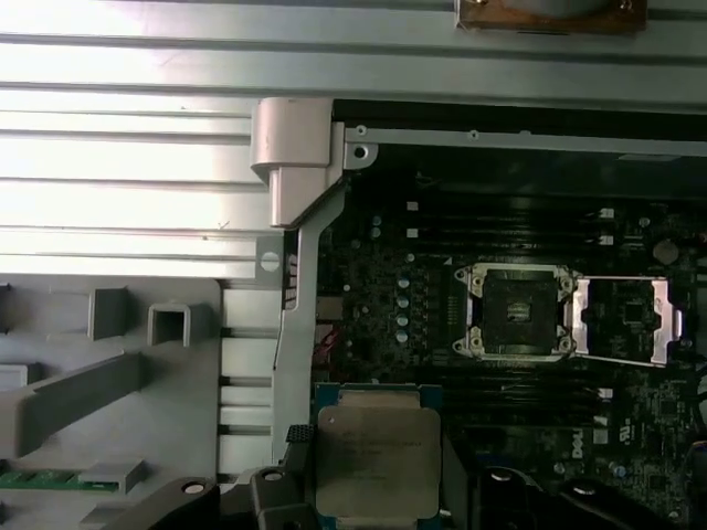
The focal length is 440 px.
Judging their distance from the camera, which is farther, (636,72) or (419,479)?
(636,72)

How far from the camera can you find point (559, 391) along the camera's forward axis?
1.107ft

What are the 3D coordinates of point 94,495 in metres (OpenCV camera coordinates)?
(-0.206, 0.181, 0.348)

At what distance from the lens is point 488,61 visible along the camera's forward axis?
369mm

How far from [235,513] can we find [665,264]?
0.36m

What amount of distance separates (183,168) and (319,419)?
28.3cm

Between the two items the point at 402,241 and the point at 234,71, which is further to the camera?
the point at 234,71

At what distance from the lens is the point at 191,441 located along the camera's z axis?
1.152 feet

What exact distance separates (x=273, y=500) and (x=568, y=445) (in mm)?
319

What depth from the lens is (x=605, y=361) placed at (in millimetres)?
341

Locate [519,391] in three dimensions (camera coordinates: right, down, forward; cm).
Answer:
(13.1, 9.5, 33.9)

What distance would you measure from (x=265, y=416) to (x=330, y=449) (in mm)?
225

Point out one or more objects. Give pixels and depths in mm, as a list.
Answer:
- flat silvery-grey square cpu [376, 465]: 149 mm

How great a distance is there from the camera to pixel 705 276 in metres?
0.35

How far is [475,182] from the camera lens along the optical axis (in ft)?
1.02

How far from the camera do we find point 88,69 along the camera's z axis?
0.36m

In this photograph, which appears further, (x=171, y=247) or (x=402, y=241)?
(x=171, y=247)

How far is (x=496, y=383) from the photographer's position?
339mm
